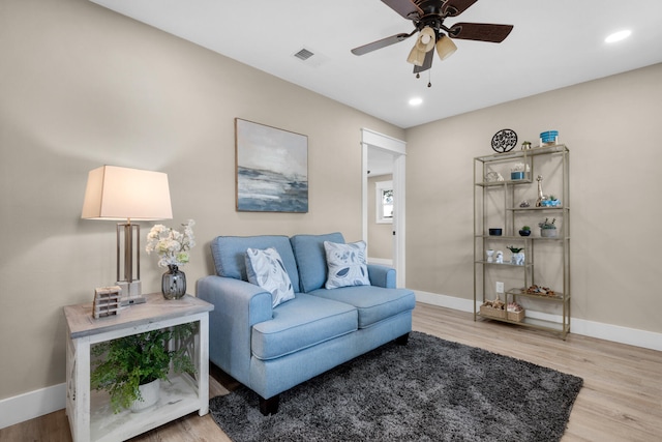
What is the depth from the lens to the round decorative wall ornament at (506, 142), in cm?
373.0
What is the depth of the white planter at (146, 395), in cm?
175.2
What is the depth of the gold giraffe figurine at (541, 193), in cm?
338.3
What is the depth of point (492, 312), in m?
3.521
